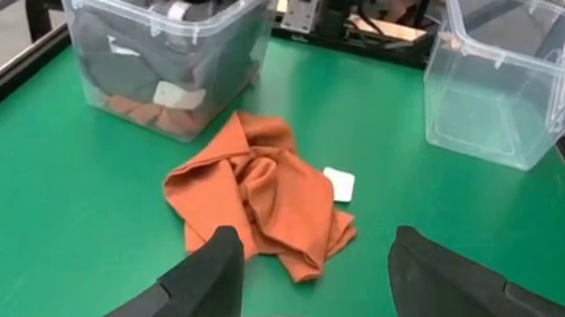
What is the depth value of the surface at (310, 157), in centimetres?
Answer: 51.3 centimetres
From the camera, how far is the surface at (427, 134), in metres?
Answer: 0.575 metres
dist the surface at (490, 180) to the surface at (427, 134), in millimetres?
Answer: 98 millimetres
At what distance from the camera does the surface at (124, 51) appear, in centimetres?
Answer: 40.2 centimetres
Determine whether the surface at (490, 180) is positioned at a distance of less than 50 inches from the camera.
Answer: yes
